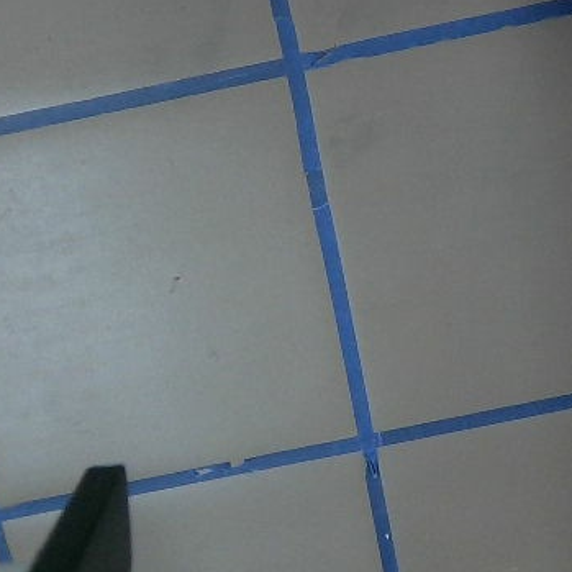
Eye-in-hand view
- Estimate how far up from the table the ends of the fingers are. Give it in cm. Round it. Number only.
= 29
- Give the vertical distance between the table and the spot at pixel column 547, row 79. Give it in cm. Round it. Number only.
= 0
